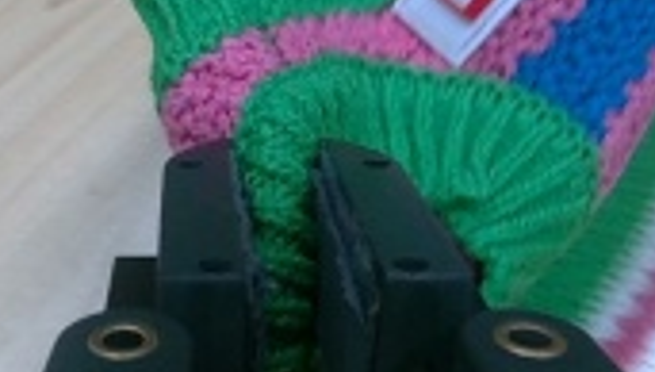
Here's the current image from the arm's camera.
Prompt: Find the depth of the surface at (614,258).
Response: Approximately 17.7 cm.

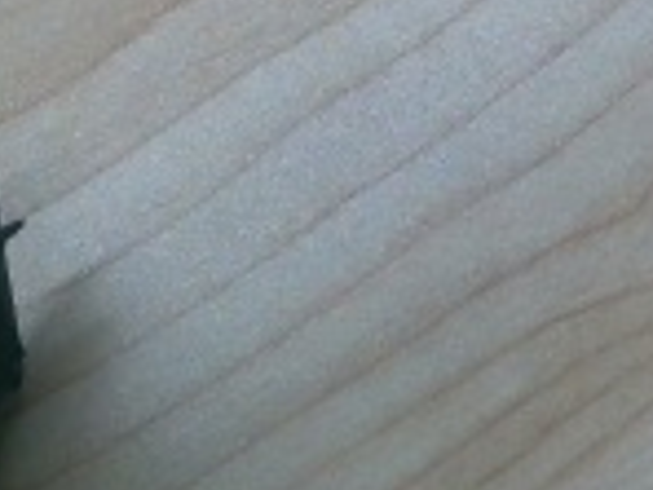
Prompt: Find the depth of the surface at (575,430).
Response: Approximately 9.1 cm.

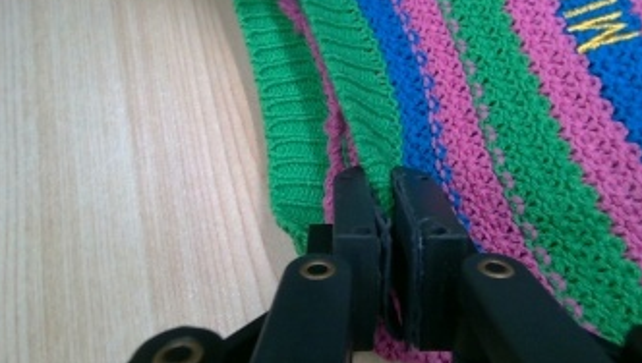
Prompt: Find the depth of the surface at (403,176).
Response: Approximately 9.4 cm.

